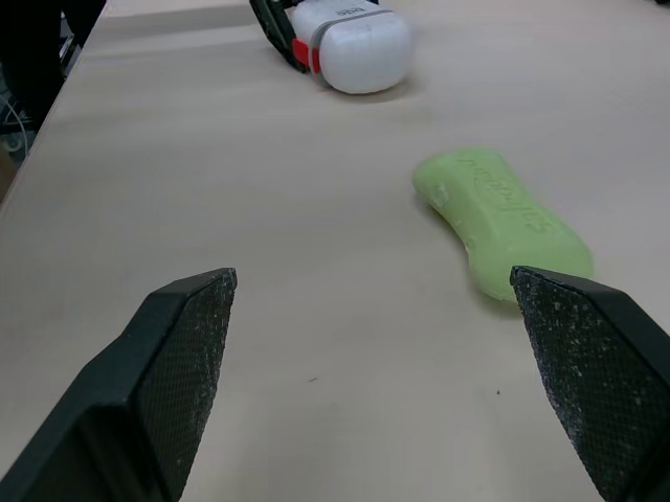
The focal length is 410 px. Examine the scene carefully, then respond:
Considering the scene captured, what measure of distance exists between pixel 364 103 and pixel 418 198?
109 mm

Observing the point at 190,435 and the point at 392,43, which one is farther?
the point at 392,43

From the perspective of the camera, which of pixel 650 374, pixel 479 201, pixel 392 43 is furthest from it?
pixel 392 43

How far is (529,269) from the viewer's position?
0.099 metres

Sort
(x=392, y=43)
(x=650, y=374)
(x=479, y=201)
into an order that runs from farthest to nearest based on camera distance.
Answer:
(x=392, y=43) > (x=479, y=201) > (x=650, y=374)

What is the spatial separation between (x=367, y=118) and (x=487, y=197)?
0.127 metres

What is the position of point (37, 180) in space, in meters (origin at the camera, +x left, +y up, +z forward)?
(0.175, 0.042, 0.237)

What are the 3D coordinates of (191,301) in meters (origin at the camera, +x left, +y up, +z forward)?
(0.026, -0.009, 0.073)

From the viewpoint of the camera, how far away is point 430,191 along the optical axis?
0.640 feet

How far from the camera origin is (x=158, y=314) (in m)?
0.068

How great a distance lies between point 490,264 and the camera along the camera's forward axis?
15.8 cm

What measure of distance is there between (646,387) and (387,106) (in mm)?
257

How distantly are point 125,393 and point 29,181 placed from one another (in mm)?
243

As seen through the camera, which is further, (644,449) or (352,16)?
(352,16)

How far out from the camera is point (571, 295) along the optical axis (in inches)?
3.04

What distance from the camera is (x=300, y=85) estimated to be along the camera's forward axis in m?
0.314

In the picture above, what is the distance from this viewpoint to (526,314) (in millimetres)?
100

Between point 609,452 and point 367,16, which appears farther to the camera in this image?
point 367,16

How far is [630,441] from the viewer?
0.063 meters

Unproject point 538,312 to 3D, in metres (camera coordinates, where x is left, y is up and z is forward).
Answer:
(-0.045, -0.013, 0.091)

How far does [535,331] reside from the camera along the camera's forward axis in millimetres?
94
